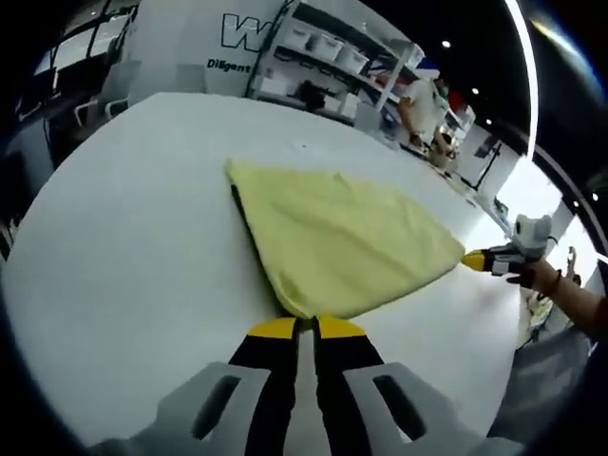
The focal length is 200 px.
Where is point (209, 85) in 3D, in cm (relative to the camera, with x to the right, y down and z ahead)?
(-113.5, -162.8, 168.4)

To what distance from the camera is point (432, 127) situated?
1.265 metres

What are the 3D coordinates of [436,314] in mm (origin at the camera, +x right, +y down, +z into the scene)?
(141, 96, 175)

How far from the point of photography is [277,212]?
0.652 feet

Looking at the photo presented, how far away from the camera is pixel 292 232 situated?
0.596ft

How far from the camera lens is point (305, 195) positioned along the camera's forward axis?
0.795 feet

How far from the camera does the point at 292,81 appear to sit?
2039mm

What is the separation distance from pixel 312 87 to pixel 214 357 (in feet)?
7.977

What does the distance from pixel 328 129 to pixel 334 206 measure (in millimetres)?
571

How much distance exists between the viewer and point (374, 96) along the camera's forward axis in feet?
8.452

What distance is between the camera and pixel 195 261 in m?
0.133

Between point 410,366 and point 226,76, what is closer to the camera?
point 410,366

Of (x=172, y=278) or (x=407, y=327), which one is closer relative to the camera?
(x=172, y=278)

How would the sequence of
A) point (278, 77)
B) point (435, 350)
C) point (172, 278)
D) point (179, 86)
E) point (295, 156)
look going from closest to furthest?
point (172, 278), point (435, 350), point (295, 156), point (179, 86), point (278, 77)

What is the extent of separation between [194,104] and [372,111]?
2121mm

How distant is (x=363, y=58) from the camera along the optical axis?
1576mm

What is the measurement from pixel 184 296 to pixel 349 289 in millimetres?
124
